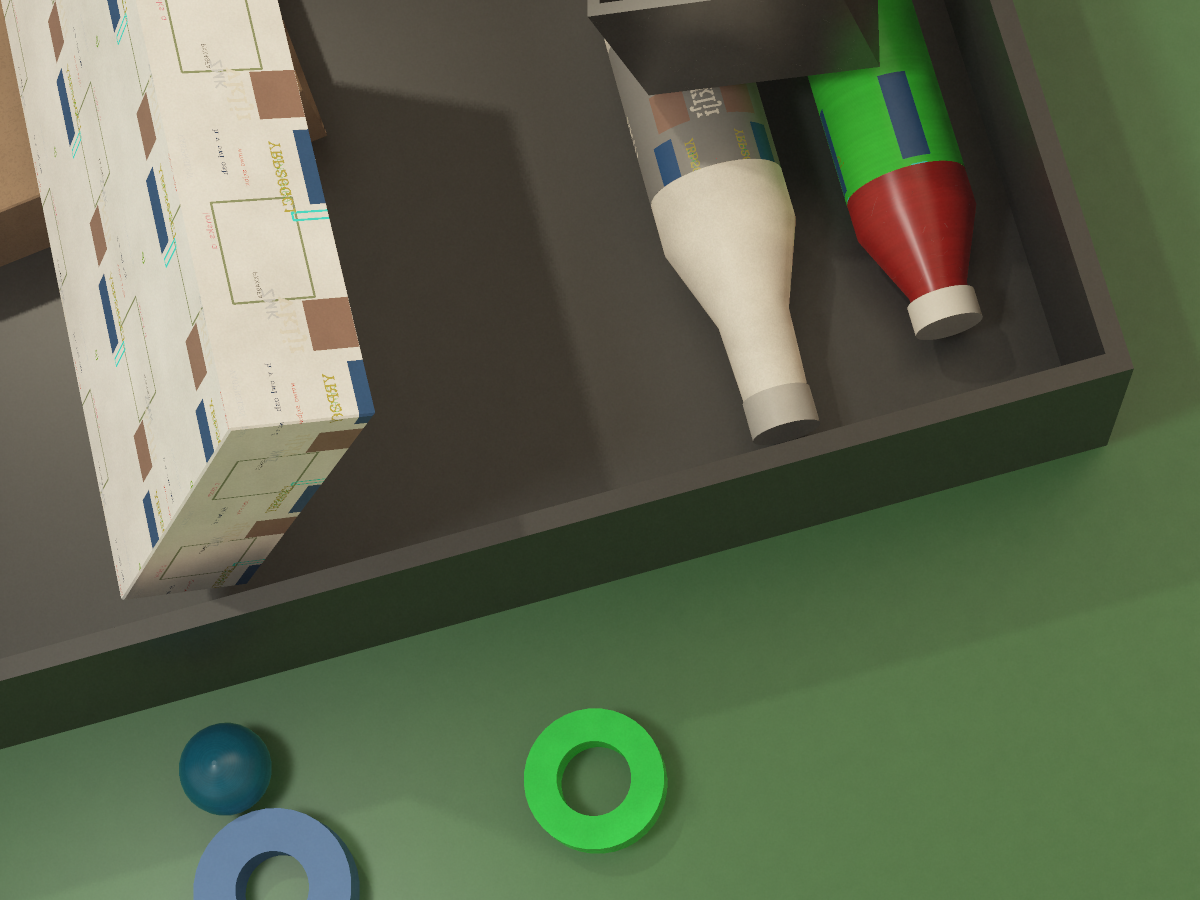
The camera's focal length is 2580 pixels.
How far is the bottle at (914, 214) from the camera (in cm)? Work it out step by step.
Physical span ≈ 12.2 cm
Edges: (869, 68), (952, 334)
Span in pixels = √((952 - 869)² + (334 - 68)²) = 279 px
Depth = focal length · physical span / span in pixels = 2580 · 12.2 / 279 = 112.8 cm
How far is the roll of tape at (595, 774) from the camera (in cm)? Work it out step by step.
Physical span ≈ 6.1 cm
Edges: (595, 709), (595, 853)
Span in pixels = 853 - 709 = 144 px
Depth = focal length · physical span / span in pixels = 2580 · 6.1 / 144 = 109.3 cm
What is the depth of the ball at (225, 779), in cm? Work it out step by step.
Physical span ≈ 3.9 cm
Edges: (225, 723), (225, 815)
Span in pixels = 815 - 723 = 92 px
Depth = focal length · physical span / span in pixels = 2580 · 3.9 / 92 = 109.4 cm
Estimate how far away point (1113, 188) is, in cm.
115.8
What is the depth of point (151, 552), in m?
1.012
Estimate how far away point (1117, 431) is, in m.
1.130
